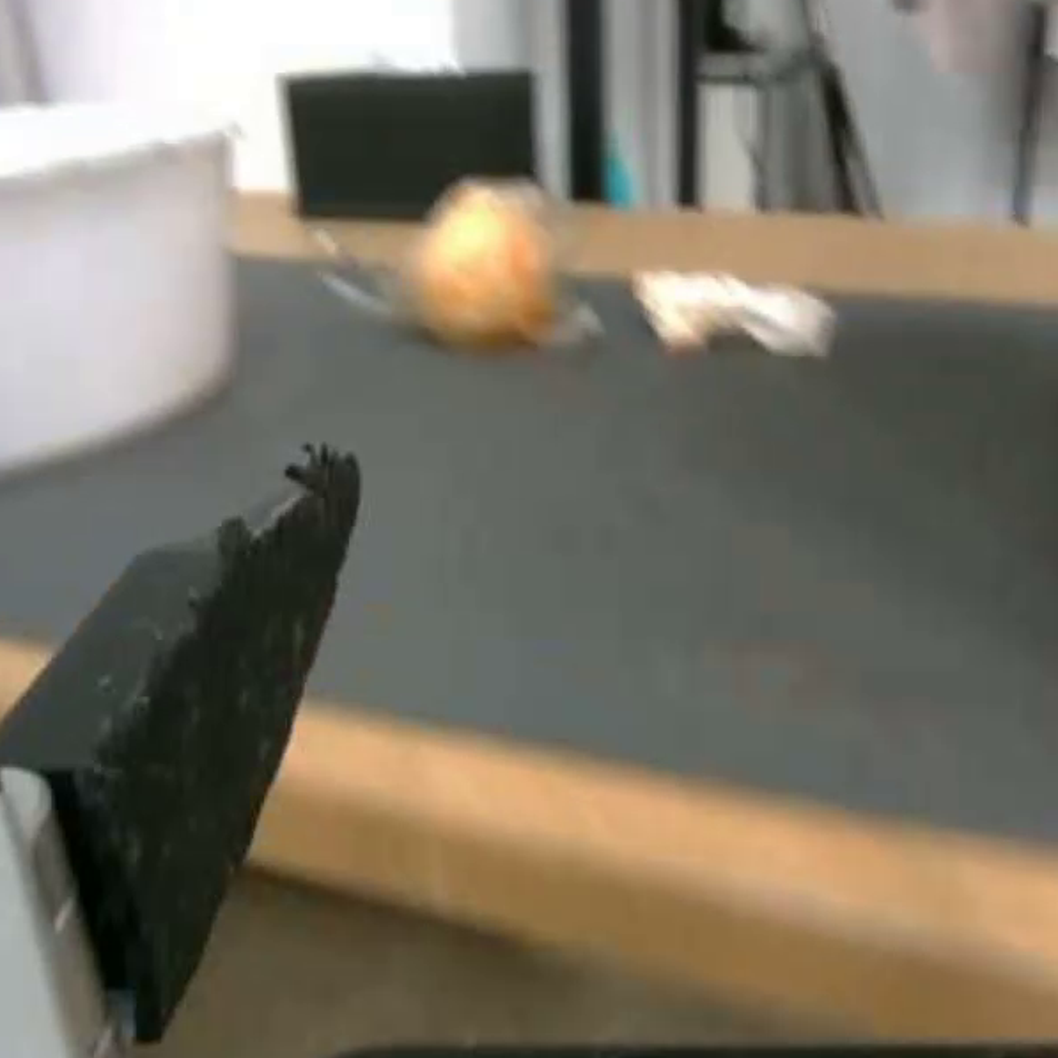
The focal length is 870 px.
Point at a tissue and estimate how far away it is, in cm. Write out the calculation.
Position in the image: (734, 311)
Endpoints: (642, 307), (835, 319)
Size in the image = sqrt((835 - 642)**2 + (319 - 307)**2) = 193 px
Physical size ~ 10.8 cm
Depth = focal length * physical size / size in the image = 870 * 10.8 / 193 = 48.7 cm
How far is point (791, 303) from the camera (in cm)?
49.2
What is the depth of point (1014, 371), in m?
0.444
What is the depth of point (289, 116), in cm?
78.6
